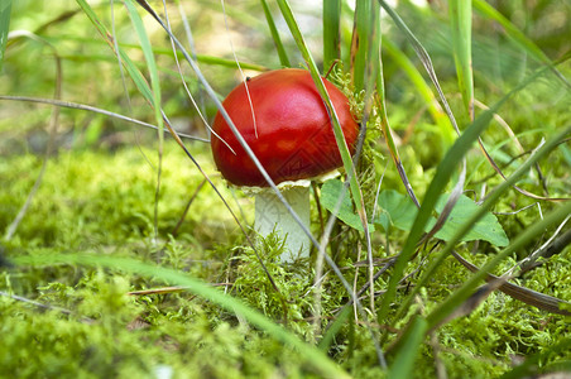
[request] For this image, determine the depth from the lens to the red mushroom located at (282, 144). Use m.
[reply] Around 0.323 m.
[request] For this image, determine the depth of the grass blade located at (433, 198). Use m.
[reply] Around 0.269 m.
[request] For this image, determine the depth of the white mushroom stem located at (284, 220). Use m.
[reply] Around 0.365 m.
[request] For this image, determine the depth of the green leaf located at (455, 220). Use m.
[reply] Around 0.334 m.
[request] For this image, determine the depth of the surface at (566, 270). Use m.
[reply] Around 0.349 m.
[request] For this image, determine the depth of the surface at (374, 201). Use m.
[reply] Around 0.361 m.
